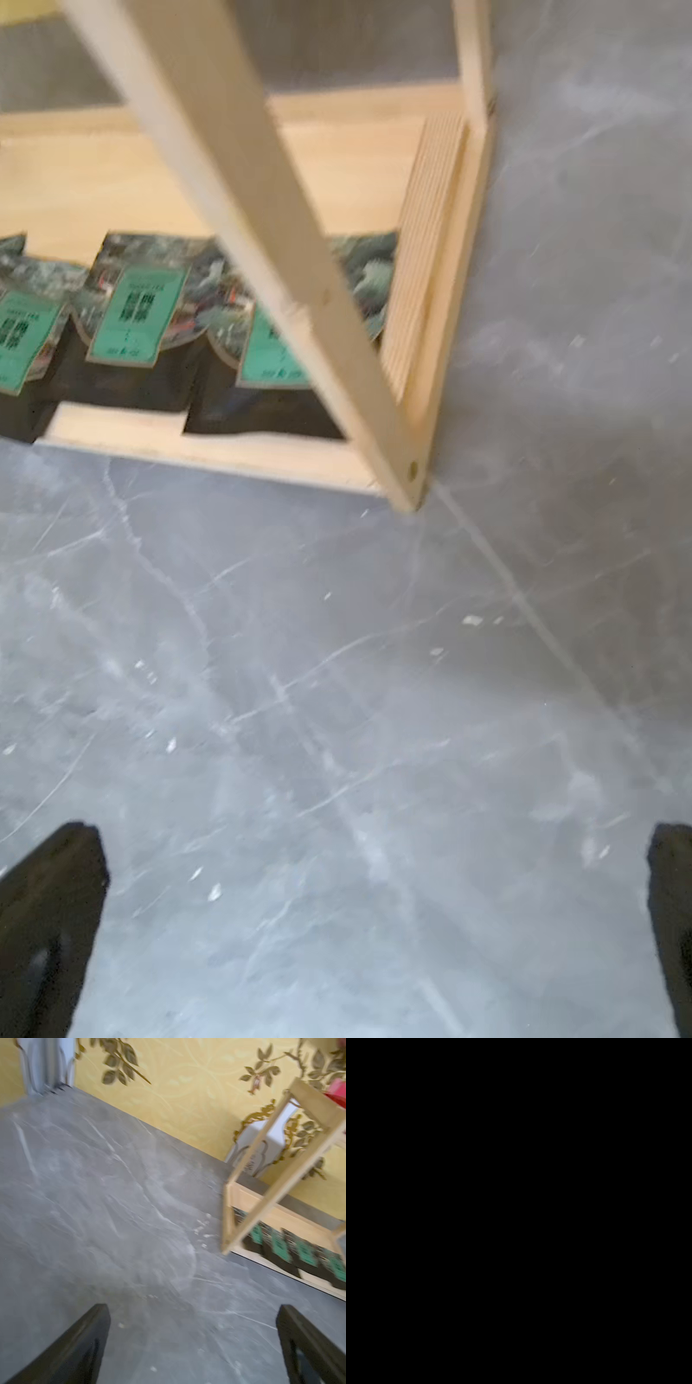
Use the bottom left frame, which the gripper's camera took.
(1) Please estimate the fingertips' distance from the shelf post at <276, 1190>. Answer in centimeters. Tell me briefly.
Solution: The Euclidean distance from the gripper fingertips to the shelf post at <276, 1190> is 19.2 cm.
